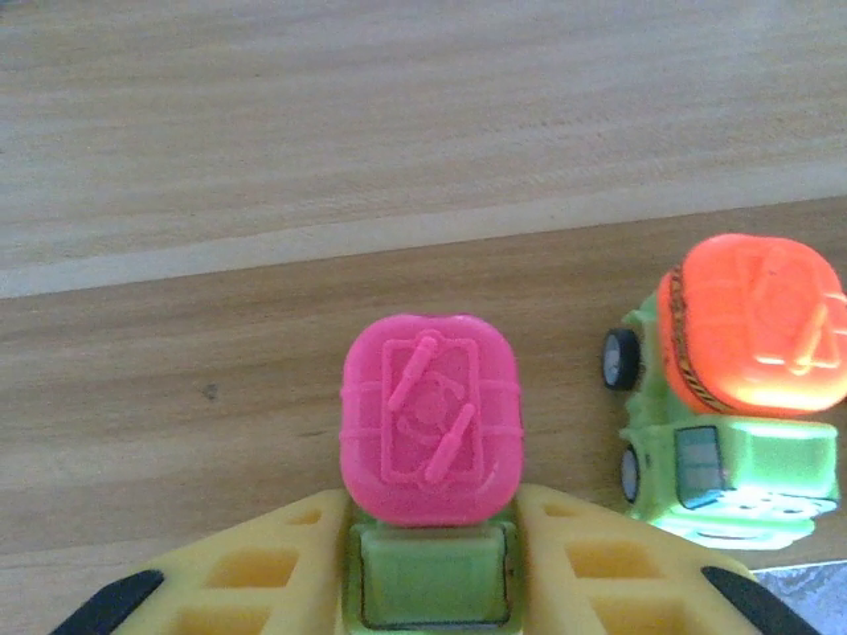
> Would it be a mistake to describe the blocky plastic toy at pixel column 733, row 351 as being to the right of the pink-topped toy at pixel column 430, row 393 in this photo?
no
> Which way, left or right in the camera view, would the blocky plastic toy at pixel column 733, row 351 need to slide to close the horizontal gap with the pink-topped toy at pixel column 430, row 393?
left
